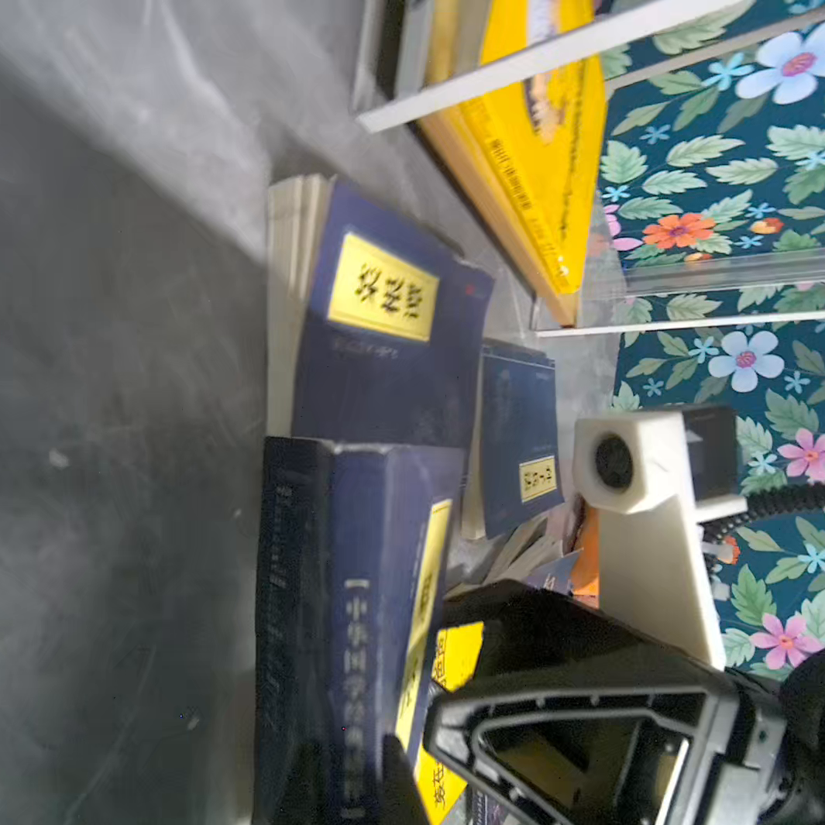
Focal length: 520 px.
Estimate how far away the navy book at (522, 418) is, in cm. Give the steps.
Actual size ≈ 14.8 cm
Endpoints: (510, 530), (531, 349)
Apparent size = √((531 - 510)² + (530 - 349)²) = 182 px
Depth = focal length × actual size / apparent size = 520 × 14.8 / 182 = 42.3 cm
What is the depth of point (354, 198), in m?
0.19
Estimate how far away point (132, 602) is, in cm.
16.7
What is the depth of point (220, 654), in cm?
20.0
